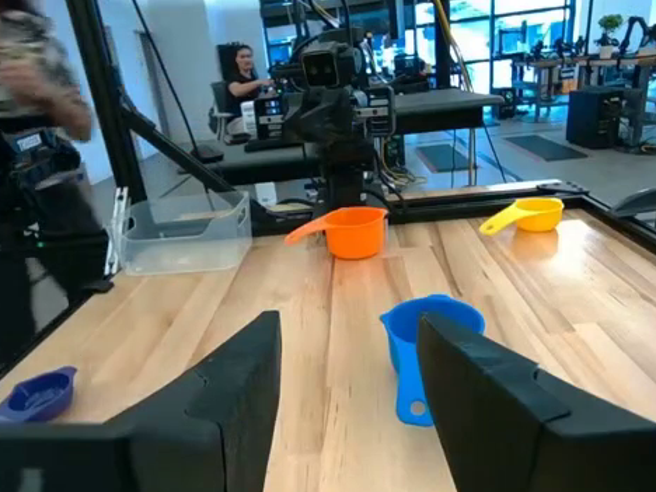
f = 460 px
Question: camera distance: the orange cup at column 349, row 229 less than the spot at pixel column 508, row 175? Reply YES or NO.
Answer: YES

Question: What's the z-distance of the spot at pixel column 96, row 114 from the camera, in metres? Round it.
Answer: Roughly 0.70 metres.

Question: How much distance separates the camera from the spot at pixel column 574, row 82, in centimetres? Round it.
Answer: Maybe 499 centimetres.

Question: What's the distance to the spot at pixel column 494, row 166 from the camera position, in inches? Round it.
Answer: The camera is 177 inches from the spot at pixel column 494, row 166.

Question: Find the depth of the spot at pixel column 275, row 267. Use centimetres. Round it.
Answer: That's 64 centimetres.

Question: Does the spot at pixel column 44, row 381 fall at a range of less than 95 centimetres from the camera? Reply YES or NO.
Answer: YES

